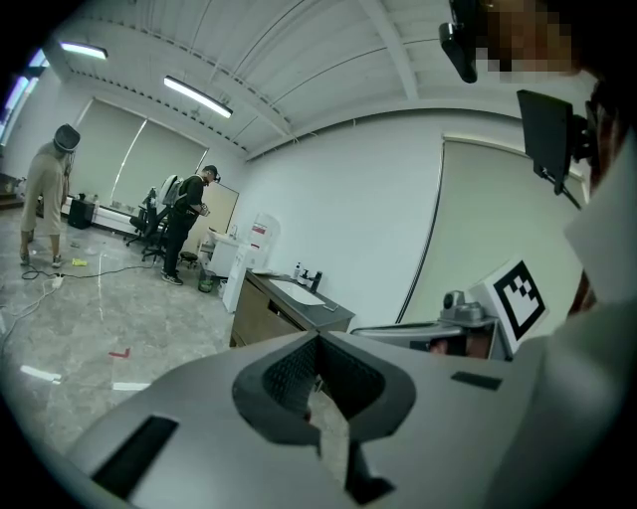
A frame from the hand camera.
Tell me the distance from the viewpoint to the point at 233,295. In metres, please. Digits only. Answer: 1.68
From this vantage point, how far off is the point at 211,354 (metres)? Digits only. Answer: 0.96
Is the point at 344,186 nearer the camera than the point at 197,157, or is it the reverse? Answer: point at 344,186
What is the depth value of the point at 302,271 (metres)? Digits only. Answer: 1.41
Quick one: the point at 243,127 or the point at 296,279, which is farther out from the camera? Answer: point at 243,127
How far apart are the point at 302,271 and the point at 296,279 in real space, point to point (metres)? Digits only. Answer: 0.11
